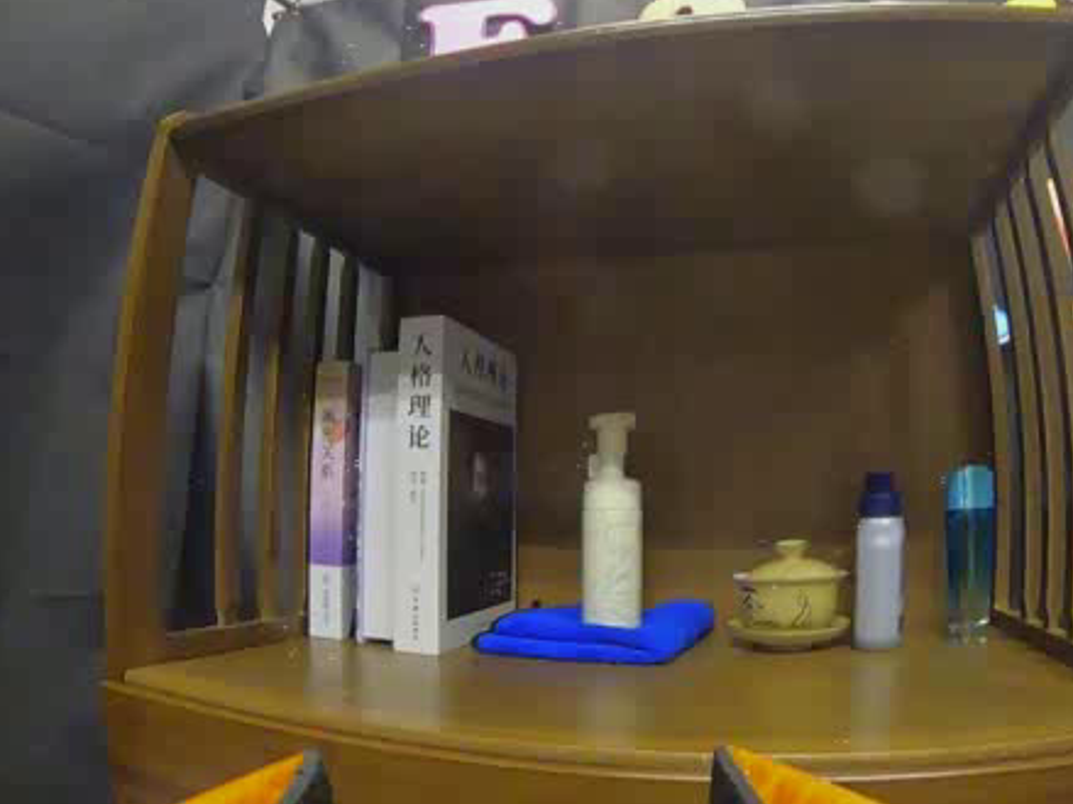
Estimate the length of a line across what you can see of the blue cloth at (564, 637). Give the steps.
True size ≈ 16.8 cm
Edges: (475, 643), (709, 629)
Size in the image = √((709 − 475)² + (643 − 629)²) = 234 px
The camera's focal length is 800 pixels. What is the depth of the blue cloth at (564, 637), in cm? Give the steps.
Depth = focal length × true size ÷ size in the image = 800 × 16.8 ÷ 234 = 57.4 cm
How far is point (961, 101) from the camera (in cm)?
37.8
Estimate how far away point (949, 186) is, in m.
0.50
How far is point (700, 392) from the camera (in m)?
0.68
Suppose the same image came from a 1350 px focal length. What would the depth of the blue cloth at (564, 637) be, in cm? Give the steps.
Depth = focal length × true size ÷ size in the image = 1350 × 16.8 ÷ 234 = 96.9 cm
